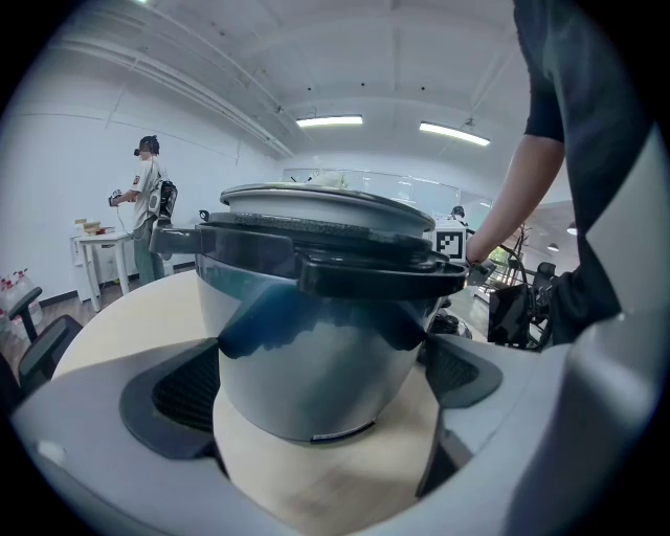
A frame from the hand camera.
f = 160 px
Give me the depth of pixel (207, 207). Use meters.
2.427 m.

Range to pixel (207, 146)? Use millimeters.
1998 mm.

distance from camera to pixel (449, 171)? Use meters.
2.874 m.

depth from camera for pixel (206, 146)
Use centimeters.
198.1 cm.

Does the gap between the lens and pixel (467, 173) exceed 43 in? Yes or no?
Yes.

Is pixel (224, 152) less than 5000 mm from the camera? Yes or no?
Yes.

